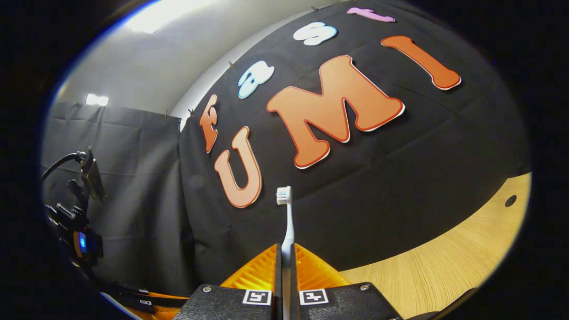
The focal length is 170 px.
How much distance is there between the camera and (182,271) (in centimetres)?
54.9

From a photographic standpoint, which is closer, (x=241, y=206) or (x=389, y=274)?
(x=389, y=274)

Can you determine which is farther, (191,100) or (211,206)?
(191,100)

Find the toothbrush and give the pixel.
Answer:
[290,228]

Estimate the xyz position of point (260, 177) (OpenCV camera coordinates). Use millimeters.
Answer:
(-84, 68, 578)

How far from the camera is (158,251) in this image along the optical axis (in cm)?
52.5

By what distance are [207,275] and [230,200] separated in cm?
54.3

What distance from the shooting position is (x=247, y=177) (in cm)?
62.5

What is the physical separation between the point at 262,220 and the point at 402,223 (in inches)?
18.02

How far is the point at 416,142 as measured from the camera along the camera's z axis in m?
0.294

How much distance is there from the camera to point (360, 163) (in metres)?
0.379

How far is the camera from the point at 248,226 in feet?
1.948

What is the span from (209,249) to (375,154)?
0.903 m

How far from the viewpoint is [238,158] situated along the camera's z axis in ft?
2.192

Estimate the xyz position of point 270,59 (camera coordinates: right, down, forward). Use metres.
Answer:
(-0.063, -0.511, 0.609)

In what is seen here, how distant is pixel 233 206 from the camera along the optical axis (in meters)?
0.666

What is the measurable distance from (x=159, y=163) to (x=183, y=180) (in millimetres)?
214

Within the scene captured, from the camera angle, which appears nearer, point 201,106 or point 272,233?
point 272,233
